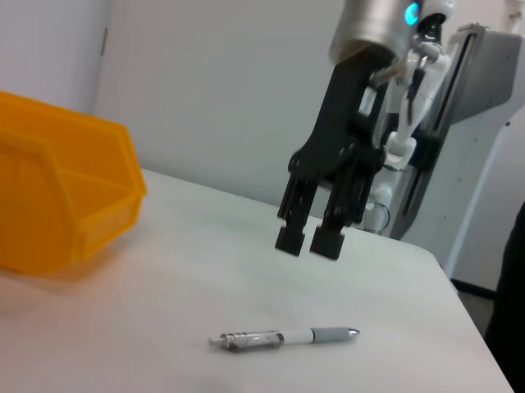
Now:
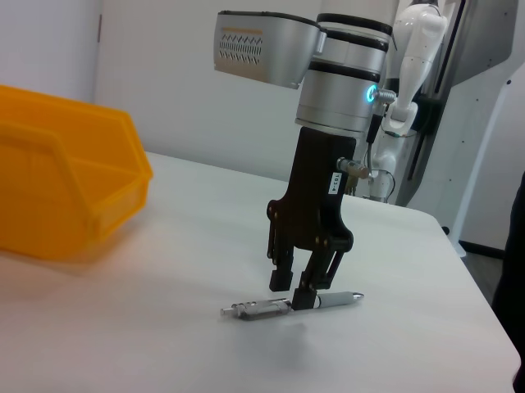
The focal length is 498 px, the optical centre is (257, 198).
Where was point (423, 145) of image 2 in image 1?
[420, 180]
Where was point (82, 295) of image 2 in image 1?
[61, 314]
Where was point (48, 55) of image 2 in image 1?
[49, 64]
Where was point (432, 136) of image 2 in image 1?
[429, 172]
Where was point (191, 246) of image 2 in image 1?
[181, 269]
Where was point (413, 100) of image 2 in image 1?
[411, 135]
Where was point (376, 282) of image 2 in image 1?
[373, 319]
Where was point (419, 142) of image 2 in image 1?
[416, 178]
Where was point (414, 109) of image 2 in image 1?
[413, 144]
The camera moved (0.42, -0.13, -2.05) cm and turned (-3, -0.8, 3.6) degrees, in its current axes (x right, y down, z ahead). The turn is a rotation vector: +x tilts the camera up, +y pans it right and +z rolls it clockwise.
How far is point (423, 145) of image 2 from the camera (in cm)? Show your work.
In image 1: (420, 180)
Lens distortion: small
Corrected for the turn = (420, 180) rotated by (3, 0.8, -3.6) degrees = (426, 143)
Shift in x = 426 - 423 = 3 px, too small to triangulate
Estimated depth: about 203.8 cm
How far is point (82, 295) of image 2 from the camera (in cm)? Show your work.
In image 1: (61, 314)
Lens distortion: small
Corrected for the turn = (61, 314) rotated by (3, 0.8, -3.6) degrees = (78, 298)
Shift in x = 78 - 82 = -4 px, too small to triangulate
Estimated depth: about 41.2 cm
